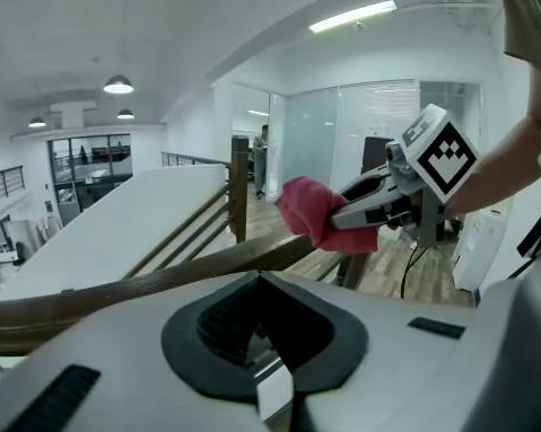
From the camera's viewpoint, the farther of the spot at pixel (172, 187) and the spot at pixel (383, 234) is the spot at pixel (383, 234).
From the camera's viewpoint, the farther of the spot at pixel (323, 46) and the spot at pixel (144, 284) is the spot at pixel (323, 46).
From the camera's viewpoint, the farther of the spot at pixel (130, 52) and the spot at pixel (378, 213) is the spot at pixel (130, 52).
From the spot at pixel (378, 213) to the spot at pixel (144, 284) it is 0.32 metres.
